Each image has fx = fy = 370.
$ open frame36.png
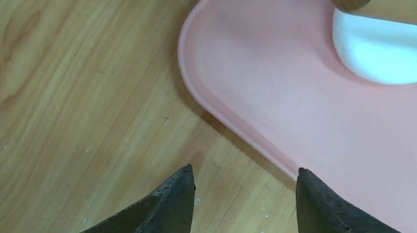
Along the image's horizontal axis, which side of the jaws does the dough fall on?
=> right
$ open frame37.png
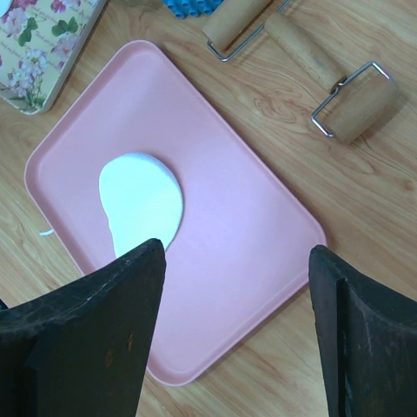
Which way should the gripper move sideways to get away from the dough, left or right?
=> right
